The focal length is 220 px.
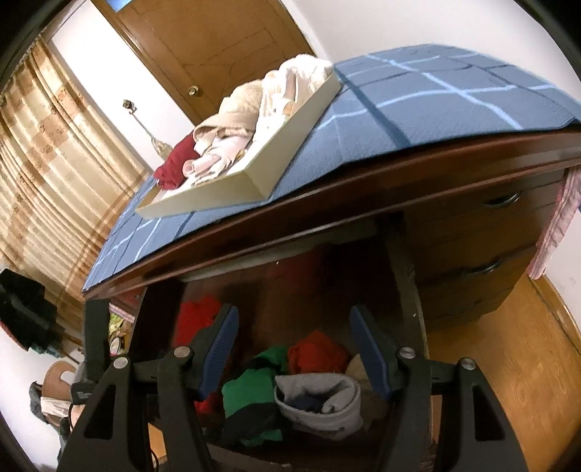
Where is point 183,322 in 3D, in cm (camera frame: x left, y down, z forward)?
(14.7, 9.9, 26.3)

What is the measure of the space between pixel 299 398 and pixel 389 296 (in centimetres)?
14.6

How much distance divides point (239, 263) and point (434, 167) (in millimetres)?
325

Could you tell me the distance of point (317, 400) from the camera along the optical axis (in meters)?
0.140

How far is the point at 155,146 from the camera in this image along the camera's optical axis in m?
1.177

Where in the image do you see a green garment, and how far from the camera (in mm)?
(251, 389), 159 mm

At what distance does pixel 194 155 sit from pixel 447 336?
0.917 m

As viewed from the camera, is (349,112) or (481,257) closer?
(349,112)

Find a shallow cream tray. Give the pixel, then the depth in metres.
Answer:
(225, 185), 0.161 metres

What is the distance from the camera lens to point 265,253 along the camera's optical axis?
1.134ft

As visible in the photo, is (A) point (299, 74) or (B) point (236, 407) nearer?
(B) point (236, 407)

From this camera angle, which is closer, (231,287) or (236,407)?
(236,407)

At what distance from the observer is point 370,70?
0.279 meters

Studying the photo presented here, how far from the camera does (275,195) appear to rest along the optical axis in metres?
0.160

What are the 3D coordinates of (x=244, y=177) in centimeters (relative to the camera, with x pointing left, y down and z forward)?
(3.3, -5.0, 14.7)

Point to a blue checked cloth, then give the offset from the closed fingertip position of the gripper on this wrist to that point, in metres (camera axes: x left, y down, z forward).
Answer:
(418, 105), offset (-0.110, -0.164, 0.014)

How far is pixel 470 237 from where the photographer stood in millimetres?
247

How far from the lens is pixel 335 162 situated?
0.459 feet

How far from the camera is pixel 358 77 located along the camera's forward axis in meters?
0.271

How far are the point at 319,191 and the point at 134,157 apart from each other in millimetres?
1588
